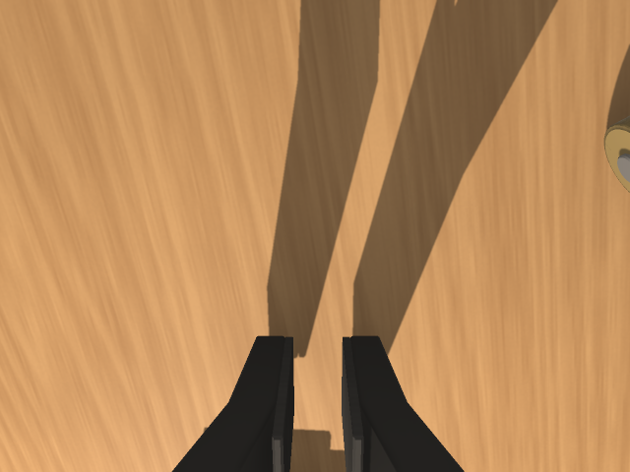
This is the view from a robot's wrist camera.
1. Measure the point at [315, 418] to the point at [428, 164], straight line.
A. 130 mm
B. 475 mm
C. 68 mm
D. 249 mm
C. 68 mm
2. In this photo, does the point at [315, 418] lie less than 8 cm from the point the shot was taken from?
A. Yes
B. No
B. No
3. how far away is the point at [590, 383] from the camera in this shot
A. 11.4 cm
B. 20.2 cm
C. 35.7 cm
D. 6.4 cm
A. 11.4 cm
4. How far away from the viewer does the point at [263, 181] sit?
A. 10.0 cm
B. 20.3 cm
A. 10.0 cm
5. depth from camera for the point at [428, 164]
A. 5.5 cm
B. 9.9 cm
B. 9.9 cm
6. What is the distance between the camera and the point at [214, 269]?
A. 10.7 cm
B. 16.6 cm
A. 10.7 cm
